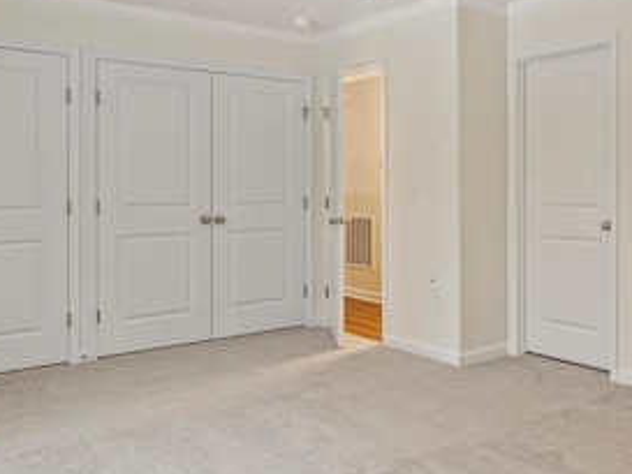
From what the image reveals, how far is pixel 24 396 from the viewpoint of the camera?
14.7 feet

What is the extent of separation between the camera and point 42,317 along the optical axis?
515cm

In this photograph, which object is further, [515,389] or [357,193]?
[357,193]

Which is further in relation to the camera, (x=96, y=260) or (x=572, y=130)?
(x=96, y=260)

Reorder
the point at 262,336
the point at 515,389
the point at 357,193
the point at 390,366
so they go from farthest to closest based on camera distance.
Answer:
the point at 357,193 → the point at 262,336 → the point at 390,366 → the point at 515,389

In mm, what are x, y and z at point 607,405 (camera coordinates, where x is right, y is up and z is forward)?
(1550, -909, 3506)

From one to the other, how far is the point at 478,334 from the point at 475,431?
1.34 m

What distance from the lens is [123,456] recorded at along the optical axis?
11.1 feet

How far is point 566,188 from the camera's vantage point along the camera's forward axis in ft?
14.0

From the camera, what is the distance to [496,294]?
4.67 meters

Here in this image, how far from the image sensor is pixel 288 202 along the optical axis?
5.89m

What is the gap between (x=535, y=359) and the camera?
14.8 feet

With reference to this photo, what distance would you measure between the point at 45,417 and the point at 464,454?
2.22 meters

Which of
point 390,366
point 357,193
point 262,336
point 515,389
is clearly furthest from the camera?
point 357,193

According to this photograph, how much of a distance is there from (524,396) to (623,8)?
234cm

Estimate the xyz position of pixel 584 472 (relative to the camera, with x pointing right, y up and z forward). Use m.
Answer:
(1.10, -0.97, 2.73)

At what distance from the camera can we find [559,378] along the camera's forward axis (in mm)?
4056

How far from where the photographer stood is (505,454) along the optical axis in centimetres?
300

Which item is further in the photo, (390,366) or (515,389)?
(390,366)

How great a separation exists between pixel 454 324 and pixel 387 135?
150 cm

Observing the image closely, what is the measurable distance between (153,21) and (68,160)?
1.14 m

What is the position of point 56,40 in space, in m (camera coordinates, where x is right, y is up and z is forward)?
(-1.63, 1.31, 5.03)

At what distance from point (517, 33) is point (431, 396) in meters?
2.48
